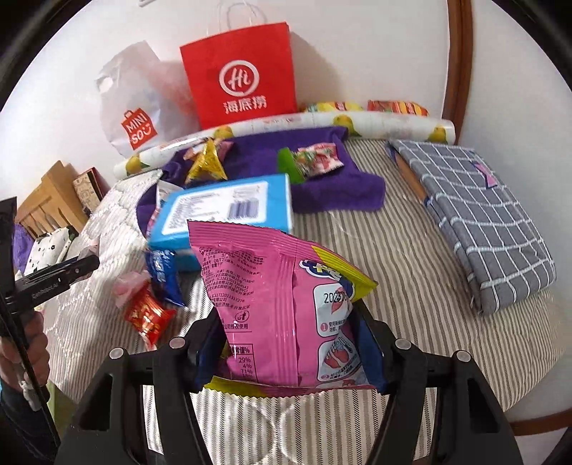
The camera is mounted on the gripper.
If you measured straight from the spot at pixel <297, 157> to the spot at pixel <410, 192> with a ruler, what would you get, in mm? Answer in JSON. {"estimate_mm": 181}
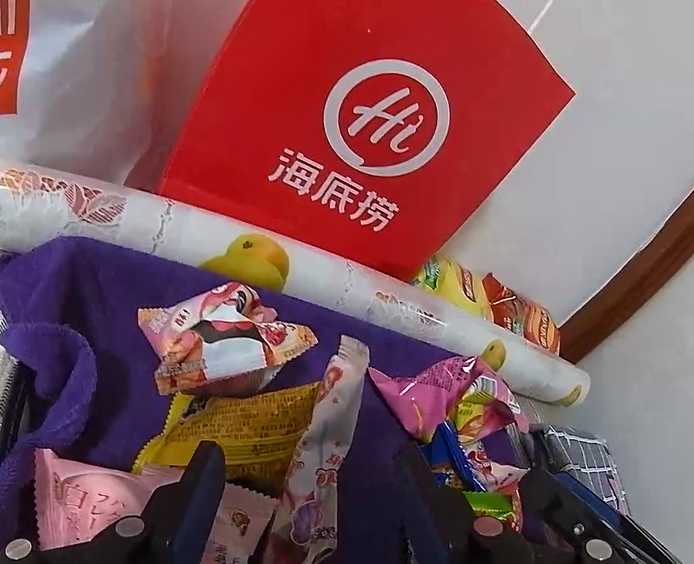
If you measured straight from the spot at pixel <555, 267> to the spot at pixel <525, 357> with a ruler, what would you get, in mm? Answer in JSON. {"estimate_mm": 237}
